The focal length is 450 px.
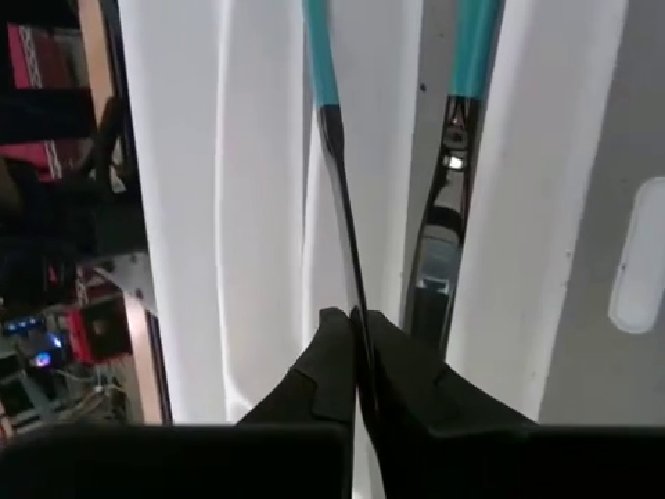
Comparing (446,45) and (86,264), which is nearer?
(446,45)

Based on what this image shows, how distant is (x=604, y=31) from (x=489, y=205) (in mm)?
50

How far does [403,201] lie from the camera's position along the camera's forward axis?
15.8 cm

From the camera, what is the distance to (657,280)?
0.361 ft

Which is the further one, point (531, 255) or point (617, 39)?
point (531, 255)

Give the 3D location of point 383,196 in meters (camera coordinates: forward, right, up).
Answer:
(0.164, 0.018, 0.019)

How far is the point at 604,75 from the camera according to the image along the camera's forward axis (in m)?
0.108

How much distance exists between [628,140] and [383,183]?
0.249 feet

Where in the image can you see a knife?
(334, 130)

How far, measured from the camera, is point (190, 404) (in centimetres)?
27.8

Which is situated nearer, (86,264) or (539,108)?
(539,108)

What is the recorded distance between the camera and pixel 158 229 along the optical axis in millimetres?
238

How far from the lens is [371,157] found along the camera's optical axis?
0.163 metres

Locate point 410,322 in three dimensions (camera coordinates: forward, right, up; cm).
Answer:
(16.2, 2.8, -2.6)

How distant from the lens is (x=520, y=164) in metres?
0.124

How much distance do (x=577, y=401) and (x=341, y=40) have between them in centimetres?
14.0

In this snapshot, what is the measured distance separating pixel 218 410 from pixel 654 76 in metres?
0.281

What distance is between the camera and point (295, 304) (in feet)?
0.731
